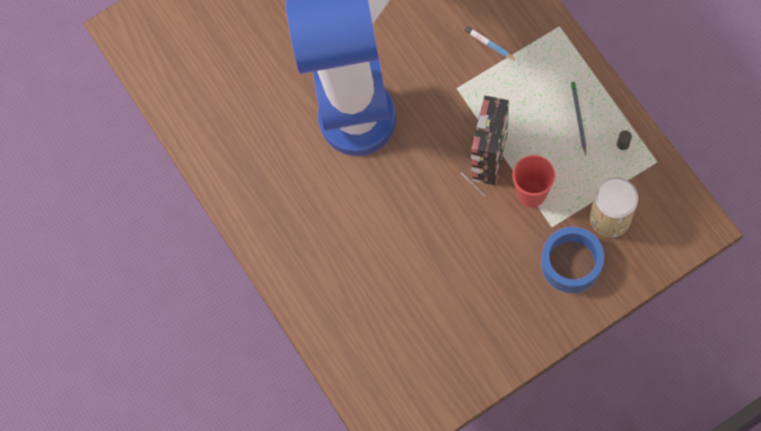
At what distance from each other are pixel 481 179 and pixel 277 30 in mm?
450

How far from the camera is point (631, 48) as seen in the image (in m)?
3.104

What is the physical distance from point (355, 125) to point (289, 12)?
0.478 metres

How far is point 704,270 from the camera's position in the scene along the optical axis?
2954mm

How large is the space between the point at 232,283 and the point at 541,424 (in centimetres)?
71.0

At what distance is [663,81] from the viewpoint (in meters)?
3.078

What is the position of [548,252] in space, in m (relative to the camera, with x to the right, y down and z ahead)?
(0.268, 0.059, 2.271)

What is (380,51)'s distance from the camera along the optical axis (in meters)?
2.441

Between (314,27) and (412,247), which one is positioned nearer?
(314,27)

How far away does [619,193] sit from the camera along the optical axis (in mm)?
2213

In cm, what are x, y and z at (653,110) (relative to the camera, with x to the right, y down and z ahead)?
(58.7, -22.5, 306.1)

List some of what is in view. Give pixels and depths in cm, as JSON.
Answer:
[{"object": "pencil", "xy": [579, 116], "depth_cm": 237.4}, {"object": "cylinder", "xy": [624, 140], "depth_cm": 232.4}]

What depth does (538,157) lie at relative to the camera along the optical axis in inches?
89.07

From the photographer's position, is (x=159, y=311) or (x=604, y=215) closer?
(x=604, y=215)

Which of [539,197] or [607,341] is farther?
[607,341]

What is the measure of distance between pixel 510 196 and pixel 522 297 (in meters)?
0.173

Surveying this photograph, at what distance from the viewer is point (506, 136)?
2355mm

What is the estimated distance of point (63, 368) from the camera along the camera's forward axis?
9.811 ft
